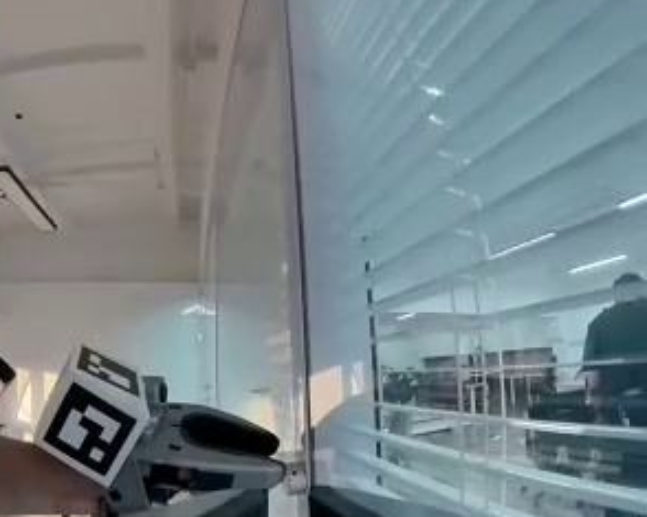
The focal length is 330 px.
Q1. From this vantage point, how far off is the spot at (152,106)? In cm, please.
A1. about 264.2 cm

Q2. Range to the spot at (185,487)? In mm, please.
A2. about 201 mm

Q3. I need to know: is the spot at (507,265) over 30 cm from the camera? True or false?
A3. false

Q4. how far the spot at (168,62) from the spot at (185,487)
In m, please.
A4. about 2.766 m

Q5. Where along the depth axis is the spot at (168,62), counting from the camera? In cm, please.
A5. about 219.3 cm

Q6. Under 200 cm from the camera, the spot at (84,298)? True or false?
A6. false

